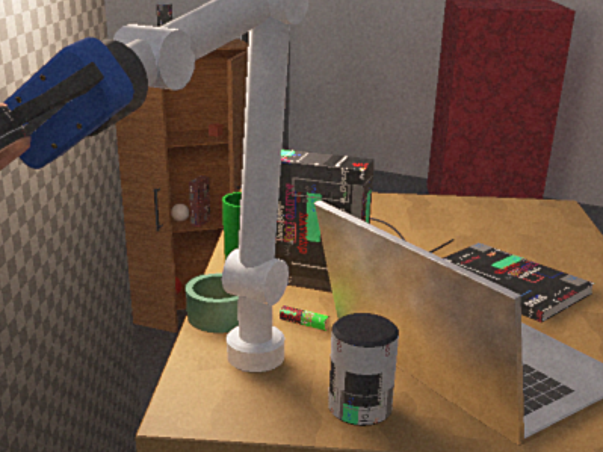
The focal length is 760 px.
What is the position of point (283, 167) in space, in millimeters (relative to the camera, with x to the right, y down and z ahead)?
(-26, -84, 1112)

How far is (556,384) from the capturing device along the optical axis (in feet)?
2.980

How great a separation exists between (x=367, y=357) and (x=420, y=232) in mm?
627

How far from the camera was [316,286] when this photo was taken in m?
1.162

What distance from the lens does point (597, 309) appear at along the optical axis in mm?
1126

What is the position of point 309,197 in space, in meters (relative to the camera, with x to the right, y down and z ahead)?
(0.011, -0.040, 1.115)

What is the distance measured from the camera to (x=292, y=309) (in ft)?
3.476

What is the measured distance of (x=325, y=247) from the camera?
0.977 meters

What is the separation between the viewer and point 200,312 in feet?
3.372

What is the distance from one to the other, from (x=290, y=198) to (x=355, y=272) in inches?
8.82

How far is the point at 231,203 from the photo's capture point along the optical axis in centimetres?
124.8

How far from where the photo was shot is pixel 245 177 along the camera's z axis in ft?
2.896

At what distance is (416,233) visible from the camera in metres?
1.393

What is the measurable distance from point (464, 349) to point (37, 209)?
71.7cm

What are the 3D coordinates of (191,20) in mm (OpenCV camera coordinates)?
(-109, -202, 774)
